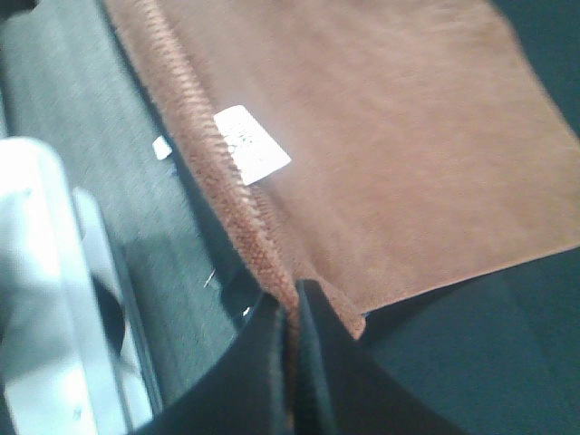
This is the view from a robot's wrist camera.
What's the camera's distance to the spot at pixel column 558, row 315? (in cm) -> Approximately 41 centimetres.
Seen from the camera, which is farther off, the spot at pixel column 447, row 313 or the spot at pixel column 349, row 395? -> The spot at pixel column 447, row 313.
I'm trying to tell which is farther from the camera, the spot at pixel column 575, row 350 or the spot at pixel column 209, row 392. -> The spot at pixel column 575, row 350.
